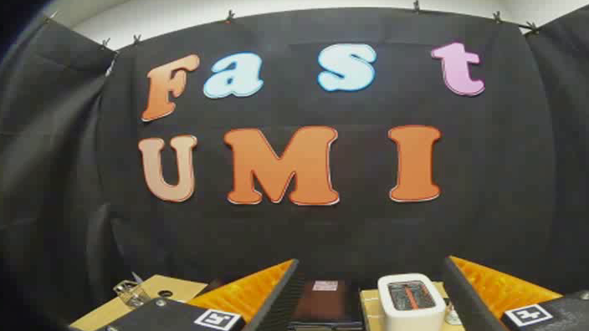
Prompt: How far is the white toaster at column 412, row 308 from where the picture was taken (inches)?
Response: 18.8 in

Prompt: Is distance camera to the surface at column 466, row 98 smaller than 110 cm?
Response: Yes

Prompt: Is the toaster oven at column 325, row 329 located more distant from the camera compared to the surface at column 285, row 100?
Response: No

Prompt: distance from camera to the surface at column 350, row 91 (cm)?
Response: 78.4 cm

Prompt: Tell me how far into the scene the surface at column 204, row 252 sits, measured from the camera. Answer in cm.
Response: 91.2 cm

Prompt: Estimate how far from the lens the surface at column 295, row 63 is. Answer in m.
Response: 0.818 m

